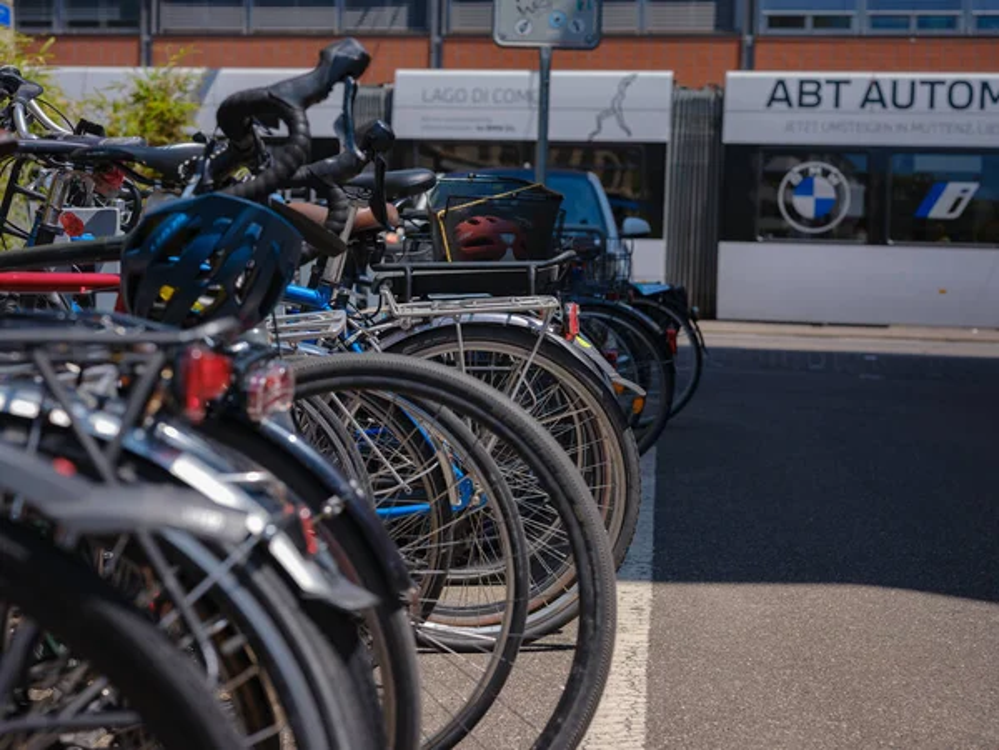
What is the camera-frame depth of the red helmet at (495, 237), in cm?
519.5
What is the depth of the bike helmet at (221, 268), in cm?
224.4
